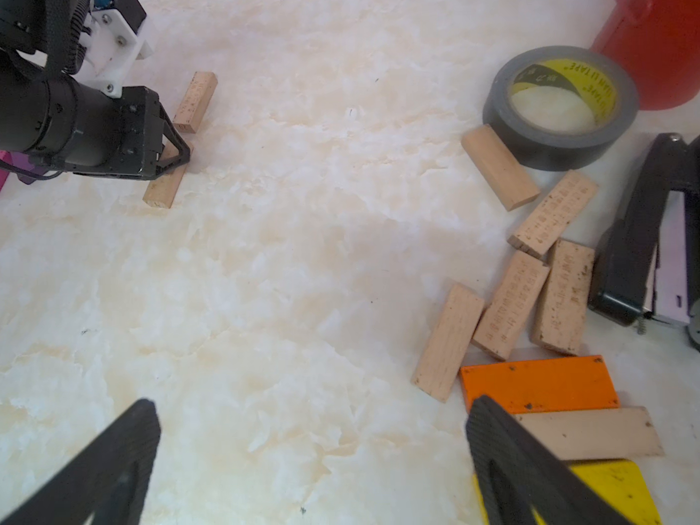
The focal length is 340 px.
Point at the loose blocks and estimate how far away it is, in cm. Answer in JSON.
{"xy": [510, 304], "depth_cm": 24.6}
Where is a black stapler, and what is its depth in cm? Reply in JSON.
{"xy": [681, 248], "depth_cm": 22.9}
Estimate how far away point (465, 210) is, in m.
0.294
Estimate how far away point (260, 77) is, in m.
0.407
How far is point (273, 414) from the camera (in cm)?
25.8
